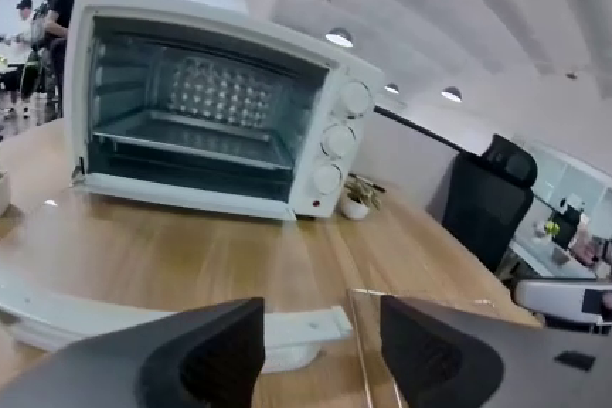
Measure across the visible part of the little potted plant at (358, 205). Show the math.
Actual span: about 8.2 cm
Opposite edges: (354, 220), (367, 182)
Span in the image = sqrt((367 - 354)^2 + (220 - 182)^2) = 40 px
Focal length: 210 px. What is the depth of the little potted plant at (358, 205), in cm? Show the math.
Depth = focal length * actual span / span in the image = 210 * 8.2 / 40 = 43.0 cm
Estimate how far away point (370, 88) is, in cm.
27.8
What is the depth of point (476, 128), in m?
4.434
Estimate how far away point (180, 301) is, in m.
0.169
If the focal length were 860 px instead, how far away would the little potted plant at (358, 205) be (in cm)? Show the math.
Depth = focal length * actual span / span in the image = 860 * 8.2 / 40 = 176.3 cm
